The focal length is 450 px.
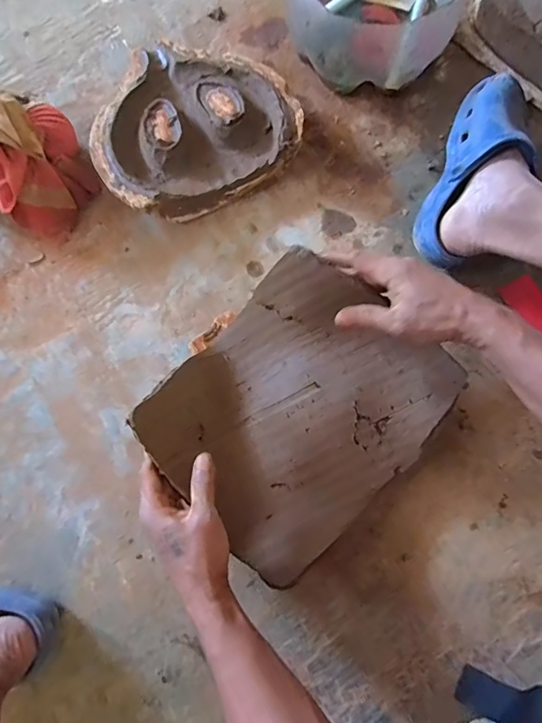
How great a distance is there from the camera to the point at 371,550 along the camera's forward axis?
0.51m

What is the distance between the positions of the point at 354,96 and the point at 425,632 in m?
0.72

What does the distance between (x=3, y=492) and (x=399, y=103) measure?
75.4 cm

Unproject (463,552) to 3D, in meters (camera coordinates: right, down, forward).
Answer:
(0.220, 0.218, 0.510)

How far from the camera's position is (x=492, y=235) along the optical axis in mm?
507

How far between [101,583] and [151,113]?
593mm

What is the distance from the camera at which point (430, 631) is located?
1.602 ft

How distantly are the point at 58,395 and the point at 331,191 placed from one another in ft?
1.50

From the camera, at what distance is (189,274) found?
60.1 centimetres

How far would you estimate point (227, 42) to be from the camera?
697 millimetres

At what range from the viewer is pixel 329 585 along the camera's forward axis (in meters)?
0.50

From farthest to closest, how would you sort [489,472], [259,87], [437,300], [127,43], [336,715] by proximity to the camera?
[127,43], [259,87], [489,472], [336,715], [437,300]

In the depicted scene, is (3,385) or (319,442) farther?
(3,385)

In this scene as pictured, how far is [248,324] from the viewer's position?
516 millimetres

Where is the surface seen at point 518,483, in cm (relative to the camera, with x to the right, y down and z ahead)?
(29.2, 14.3, 52.5)

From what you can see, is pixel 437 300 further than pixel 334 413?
No

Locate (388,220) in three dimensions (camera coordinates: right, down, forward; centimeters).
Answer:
(16.3, -19.7, 62.2)

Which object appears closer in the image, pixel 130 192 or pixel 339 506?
pixel 339 506

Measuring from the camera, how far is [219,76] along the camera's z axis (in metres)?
0.63

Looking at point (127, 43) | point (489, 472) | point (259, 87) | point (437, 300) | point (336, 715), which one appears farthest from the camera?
point (127, 43)

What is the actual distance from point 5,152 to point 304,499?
1.771 ft

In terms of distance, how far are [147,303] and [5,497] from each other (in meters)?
0.29

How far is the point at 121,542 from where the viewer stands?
1.691 feet
